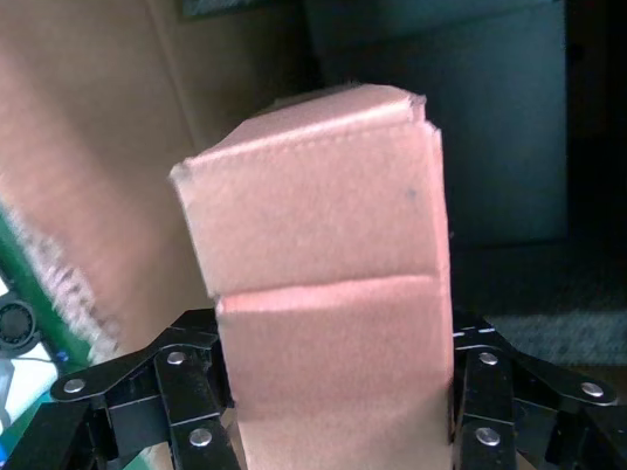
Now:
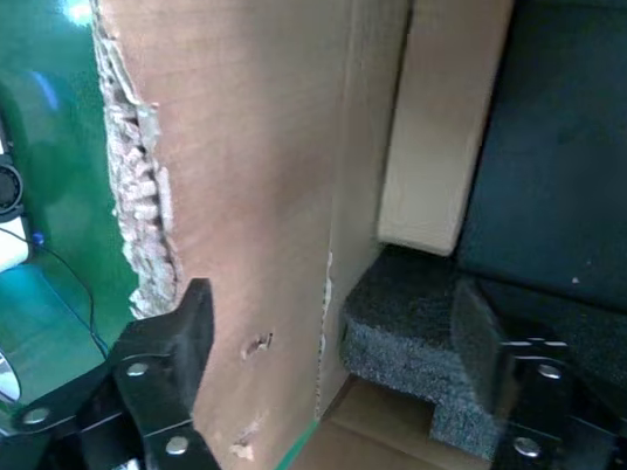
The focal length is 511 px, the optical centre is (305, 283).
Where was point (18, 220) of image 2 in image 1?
[39, 345]
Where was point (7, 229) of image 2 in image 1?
[32, 357]
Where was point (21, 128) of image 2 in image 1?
[16, 264]
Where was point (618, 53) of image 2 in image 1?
[397, 74]
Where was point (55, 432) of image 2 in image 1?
on the gripper
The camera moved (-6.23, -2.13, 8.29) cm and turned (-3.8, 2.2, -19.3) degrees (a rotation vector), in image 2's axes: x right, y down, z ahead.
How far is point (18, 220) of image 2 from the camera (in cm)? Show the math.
Match in image 1: (39, 345)
Lens distortion: small
Without the rotation = (39, 345) rotated by (3.8, -2.2, 19.3) degrees = (14, 216)
Shift in x = 14 − 18 = -4 px, too small to triangulate
Estimated depth ≈ 160.3 cm
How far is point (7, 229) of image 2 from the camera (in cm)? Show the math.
Match in image 1: (32, 357)
Lens distortion: small
Without the rotation = (32, 357) rotated by (3.8, -2.2, 19.3) degrees = (3, 225)
Shift in x = 3 − 7 = -4 px, too small to triangulate
Estimated depth ≈ 156.9 cm
